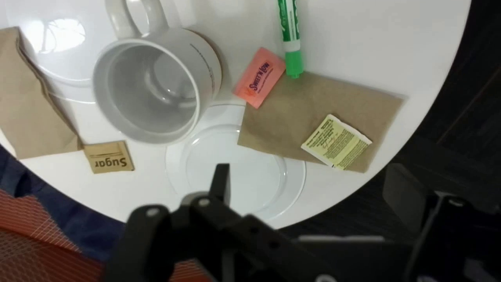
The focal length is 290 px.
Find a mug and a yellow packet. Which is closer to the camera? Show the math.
Mug: at (205, 64), depth ≈ 24.6 cm
Yellow packet: at (336, 142), depth ≈ 34.6 cm
Compare the depths: 24.6 < 34.6
Closer: mug
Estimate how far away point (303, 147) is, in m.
0.35
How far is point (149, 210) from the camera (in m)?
0.11
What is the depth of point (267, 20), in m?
0.29
